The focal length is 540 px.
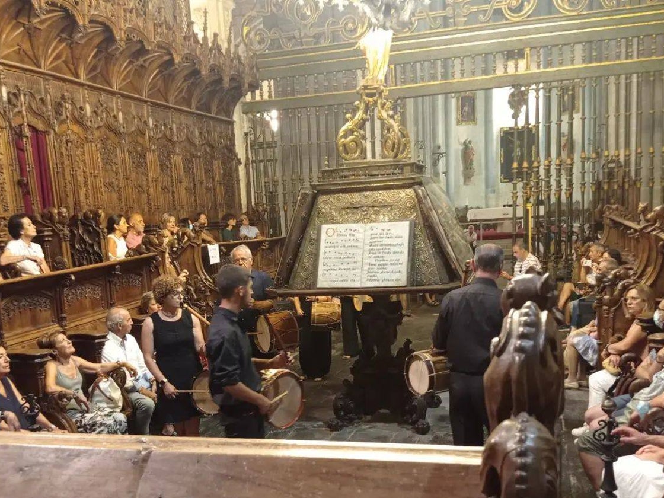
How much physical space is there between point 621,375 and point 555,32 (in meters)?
7.73

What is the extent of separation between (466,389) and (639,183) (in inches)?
291

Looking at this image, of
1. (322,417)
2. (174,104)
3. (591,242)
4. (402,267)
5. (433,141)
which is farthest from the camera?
(433,141)

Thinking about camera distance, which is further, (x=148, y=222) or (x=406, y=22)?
(x=148, y=222)

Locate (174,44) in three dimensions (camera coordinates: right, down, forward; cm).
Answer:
(-279, -360, 949)

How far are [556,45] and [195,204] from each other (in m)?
7.51

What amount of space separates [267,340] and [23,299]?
2.24 metres

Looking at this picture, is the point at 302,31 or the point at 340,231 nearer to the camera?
the point at 340,231

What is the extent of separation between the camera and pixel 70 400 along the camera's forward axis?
356 cm

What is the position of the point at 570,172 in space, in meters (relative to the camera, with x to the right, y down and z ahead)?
(4.11, -1.32, 9.15)

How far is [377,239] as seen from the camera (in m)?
3.80

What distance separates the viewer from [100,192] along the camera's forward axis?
28.0 feet

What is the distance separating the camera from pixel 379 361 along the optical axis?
466cm

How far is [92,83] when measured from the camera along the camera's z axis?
853 cm

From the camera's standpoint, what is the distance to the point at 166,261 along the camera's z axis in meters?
6.24

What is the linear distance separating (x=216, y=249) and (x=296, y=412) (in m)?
4.39

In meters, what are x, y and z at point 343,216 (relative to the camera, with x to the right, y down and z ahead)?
(0.09, -0.24, 3.94)

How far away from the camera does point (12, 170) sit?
7.14 meters

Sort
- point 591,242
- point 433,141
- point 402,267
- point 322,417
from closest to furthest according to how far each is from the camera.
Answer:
point 402,267 < point 322,417 < point 591,242 < point 433,141

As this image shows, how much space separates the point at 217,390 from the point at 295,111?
941 centimetres

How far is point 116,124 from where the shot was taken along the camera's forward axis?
8.96m

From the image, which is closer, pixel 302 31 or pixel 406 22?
pixel 406 22

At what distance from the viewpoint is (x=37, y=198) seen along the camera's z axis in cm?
741
